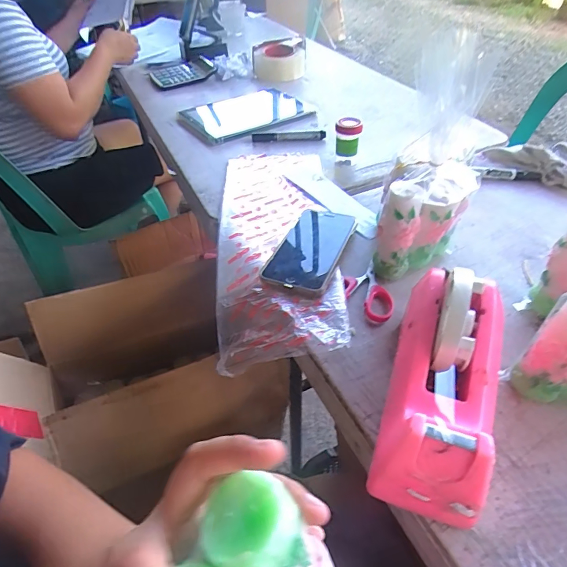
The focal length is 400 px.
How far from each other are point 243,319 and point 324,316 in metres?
0.096

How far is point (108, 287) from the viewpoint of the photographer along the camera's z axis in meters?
0.678

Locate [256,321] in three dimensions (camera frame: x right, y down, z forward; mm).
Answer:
(-30, 43, 439)

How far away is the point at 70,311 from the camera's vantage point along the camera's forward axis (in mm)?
676

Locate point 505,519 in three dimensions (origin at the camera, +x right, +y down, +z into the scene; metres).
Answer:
(0.162, 0.173, 0.290)

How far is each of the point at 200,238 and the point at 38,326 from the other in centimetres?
54.0

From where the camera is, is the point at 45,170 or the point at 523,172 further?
the point at 45,170

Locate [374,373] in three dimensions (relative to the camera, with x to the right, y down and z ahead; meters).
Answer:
(0.087, 0.086, 0.378)

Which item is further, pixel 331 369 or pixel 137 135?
pixel 137 135

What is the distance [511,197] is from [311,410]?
768 mm

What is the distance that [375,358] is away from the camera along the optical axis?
0.392 metres

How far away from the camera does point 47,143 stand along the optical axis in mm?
909

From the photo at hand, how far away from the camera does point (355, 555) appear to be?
18.57 inches

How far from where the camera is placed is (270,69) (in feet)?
3.314

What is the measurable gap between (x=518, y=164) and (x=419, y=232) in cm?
33.9

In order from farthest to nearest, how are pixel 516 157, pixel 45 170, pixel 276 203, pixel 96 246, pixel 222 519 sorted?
1. pixel 96 246
2. pixel 45 170
3. pixel 516 157
4. pixel 276 203
5. pixel 222 519

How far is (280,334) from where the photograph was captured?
15.98 inches

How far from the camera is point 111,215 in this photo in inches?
45.12

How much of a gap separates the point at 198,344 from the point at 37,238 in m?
0.594

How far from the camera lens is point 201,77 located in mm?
956

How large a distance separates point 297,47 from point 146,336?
834 mm

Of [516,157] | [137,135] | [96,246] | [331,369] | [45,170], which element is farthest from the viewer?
[137,135]

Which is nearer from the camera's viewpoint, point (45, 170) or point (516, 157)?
point (516, 157)
